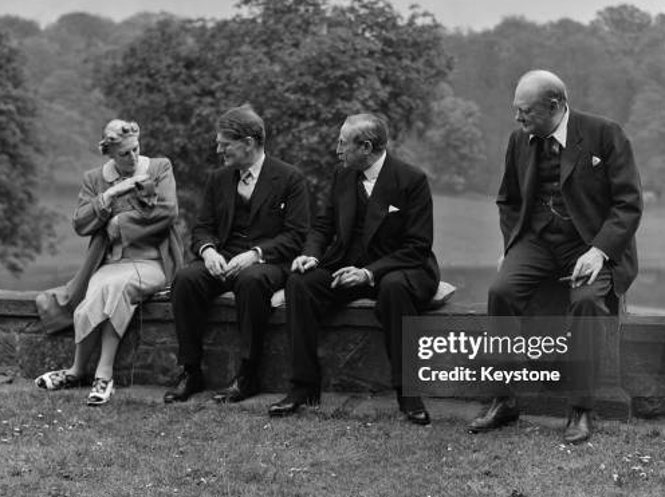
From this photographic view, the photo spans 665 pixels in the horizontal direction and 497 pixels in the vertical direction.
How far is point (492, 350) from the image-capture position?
4555mm

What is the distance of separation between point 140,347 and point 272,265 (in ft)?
2.85

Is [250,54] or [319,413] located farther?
[250,54]

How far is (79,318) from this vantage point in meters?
5.09

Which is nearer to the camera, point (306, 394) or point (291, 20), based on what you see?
point (306, 394)

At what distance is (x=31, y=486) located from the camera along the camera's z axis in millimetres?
3653

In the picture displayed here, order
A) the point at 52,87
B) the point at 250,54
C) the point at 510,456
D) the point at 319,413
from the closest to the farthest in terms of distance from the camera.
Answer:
1. the point at 510,456
2. the point at 319,413
3. the point at 250,54
4. the point at 52,87

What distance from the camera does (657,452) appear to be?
390 cm

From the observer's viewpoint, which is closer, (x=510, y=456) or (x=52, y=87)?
(x=510, y=456)

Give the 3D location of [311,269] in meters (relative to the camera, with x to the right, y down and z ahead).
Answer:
(-0.10, 0.10, 4.76)

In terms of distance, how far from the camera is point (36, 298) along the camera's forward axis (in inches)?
211

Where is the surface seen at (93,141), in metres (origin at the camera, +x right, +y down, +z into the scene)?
(-3.91, -1.75, 16.59)

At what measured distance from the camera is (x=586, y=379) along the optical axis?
165 inches

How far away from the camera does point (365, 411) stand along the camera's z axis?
461 cm

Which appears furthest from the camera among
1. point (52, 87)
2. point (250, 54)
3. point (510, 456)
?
point (52, 87)

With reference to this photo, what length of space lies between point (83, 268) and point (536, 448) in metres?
2.60

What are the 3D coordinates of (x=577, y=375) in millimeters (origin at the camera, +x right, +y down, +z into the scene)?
(1017, 529, 4224)

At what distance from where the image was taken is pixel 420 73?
1154 centimetres

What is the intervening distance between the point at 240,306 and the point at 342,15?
7278mm

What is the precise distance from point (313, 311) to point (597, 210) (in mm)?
1350

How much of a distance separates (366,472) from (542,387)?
1126 mm

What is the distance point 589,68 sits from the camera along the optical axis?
13105 mm

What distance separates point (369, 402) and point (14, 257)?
9850mm
